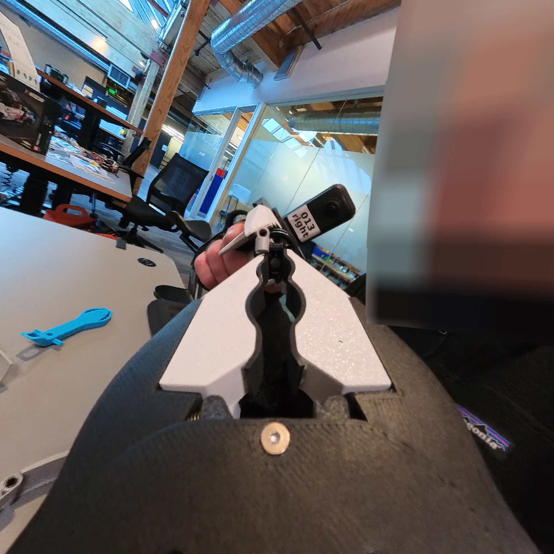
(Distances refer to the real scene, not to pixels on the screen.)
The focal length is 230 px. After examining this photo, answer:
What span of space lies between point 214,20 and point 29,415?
591.8 centimetres

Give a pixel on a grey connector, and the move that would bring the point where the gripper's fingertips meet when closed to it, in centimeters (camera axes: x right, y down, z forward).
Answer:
[261,239], offset (-0.9, -0.6, -1.5)

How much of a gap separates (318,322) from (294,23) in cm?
487.0

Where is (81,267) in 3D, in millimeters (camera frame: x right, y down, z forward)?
(-298, -15, 355)

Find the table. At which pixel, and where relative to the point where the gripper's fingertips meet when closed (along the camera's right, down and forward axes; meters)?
(54, 269), offset (-0.307, 0.006, 0.169)

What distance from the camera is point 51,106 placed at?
1089mm

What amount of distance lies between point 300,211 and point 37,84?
2.208 metres

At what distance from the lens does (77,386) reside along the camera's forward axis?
0.204 meters

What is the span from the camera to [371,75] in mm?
2195

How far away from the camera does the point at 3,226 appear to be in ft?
1.136

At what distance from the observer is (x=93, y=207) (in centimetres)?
245.5

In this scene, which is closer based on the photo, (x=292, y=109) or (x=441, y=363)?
(x=441, y=363)

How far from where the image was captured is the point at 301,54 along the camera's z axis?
10.544 ft

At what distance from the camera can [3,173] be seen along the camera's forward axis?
221.7cm

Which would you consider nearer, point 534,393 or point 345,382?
point 345,382

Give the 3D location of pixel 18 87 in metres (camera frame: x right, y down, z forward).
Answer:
(-1.191, -0.871, 1.069)

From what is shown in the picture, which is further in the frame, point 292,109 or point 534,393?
point 292,109

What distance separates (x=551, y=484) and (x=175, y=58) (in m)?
4.315

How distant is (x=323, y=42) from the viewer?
2.877 meters
